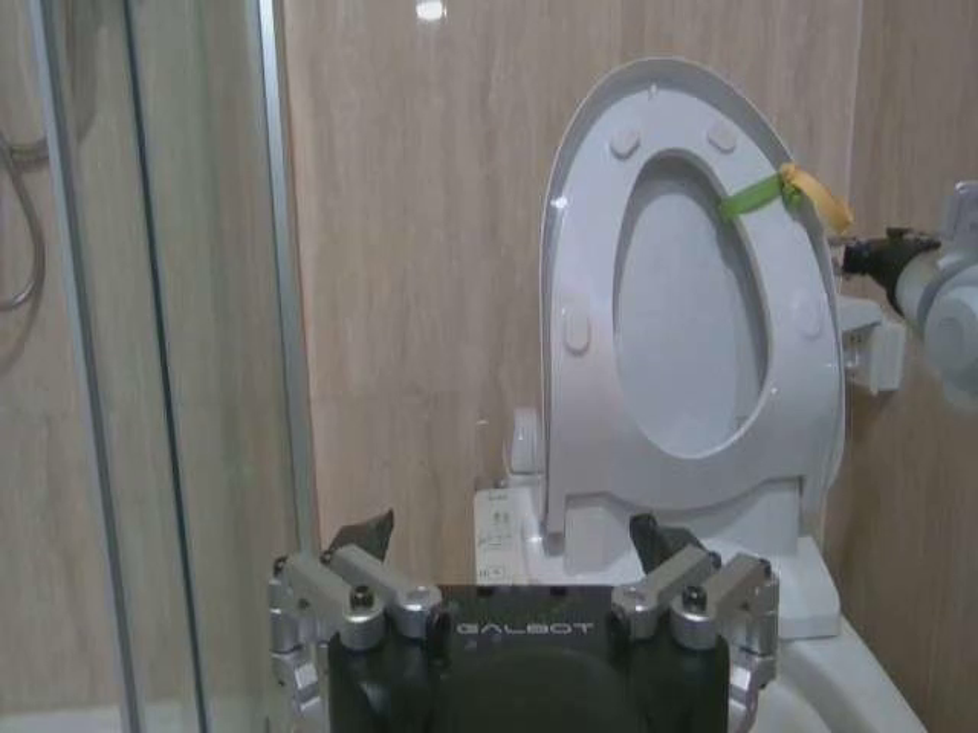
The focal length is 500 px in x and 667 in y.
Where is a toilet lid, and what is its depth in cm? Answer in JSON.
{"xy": [691, 335], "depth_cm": 67.1}
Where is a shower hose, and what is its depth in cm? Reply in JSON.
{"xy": [19, 159], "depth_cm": 82.6}
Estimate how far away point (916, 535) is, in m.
0.840
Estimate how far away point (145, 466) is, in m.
0.550
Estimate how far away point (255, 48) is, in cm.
80.3
